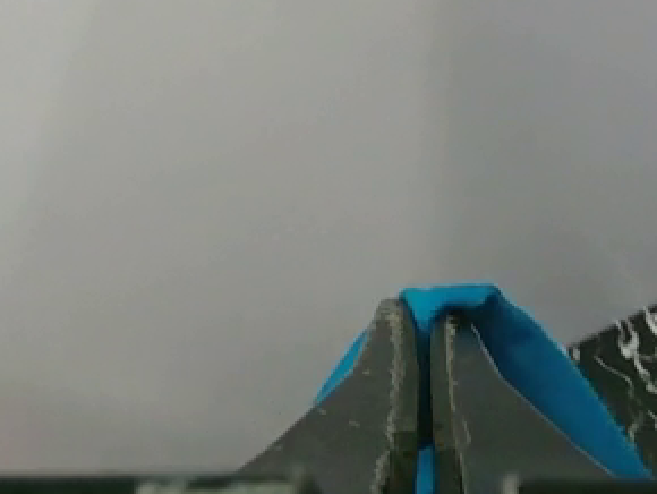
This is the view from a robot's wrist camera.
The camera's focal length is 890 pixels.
> Need the farther of point (84,50) and point (211,248) from the camera.
Point (211,248), it's more distant.
> Camera-to-point (567,103) range? Measure in inches.
The depth is 31.4 inches.
> Tell me the distance between point (211,248) and point (417,91). Measure in inches.
roughly 9.6 inches
> how far point (567,103) from point (84,50)
Measure in inches.
They're about 16.6 inches apart.
